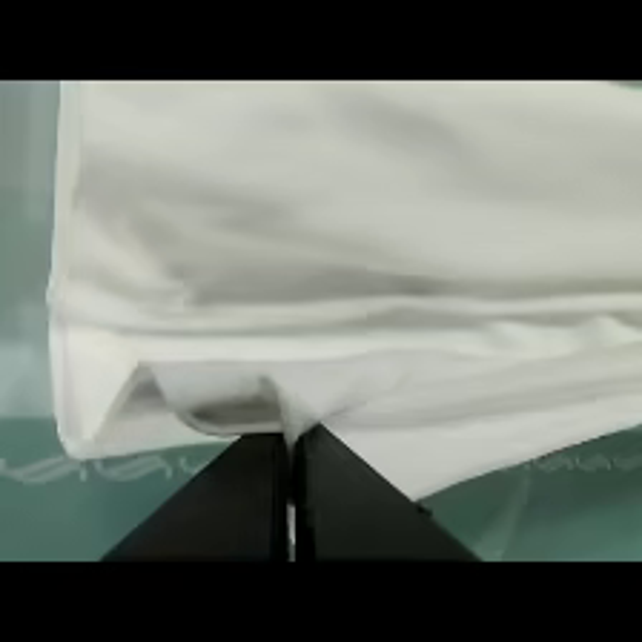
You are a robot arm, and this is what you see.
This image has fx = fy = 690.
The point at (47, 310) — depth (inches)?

The point at (47, 310) lies at roughly 10.0 in from the camera.

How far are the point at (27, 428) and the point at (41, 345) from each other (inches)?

The distance separating the point at (27, 428) and the point at (41, 345) is roughly 1.3 in.

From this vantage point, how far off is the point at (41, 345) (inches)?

The distance between the lens and the point at (41, 345) is 10.1 in.

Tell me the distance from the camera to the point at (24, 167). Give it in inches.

Measured from the camera, the point at (24, 167) is 9.7 in away.

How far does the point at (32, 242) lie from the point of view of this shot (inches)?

Relative to the camera, the point at (32, 242) sits at a depth of 9.9 in.

